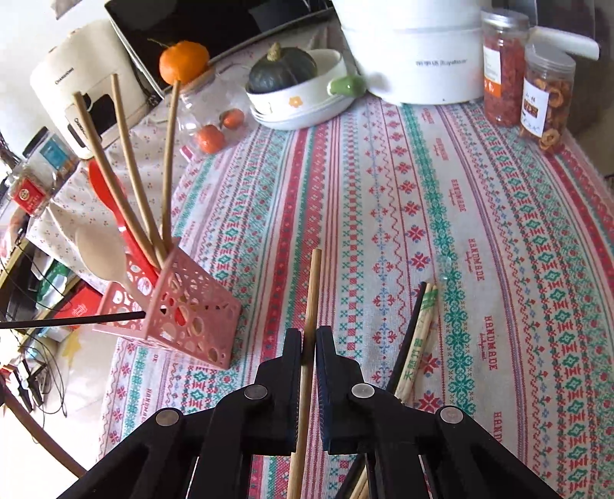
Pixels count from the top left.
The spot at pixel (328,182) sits 0.310m from the camera.
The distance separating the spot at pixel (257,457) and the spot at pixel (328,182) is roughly 0.280m.
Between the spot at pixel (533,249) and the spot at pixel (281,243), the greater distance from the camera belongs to the spot at pixel (281,243).
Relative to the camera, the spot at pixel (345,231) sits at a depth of 0.267m.
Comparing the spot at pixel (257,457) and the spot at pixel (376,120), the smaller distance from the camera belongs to the spot at pixel (257,457).
